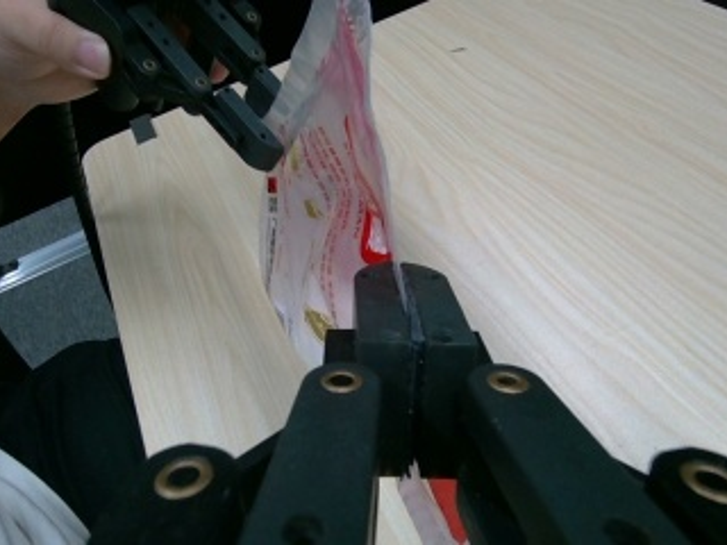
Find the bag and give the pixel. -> (328, 194)
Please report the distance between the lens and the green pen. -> not in the image
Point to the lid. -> can't see any lid
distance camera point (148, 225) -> 403 mm
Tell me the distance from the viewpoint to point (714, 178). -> 344 mm
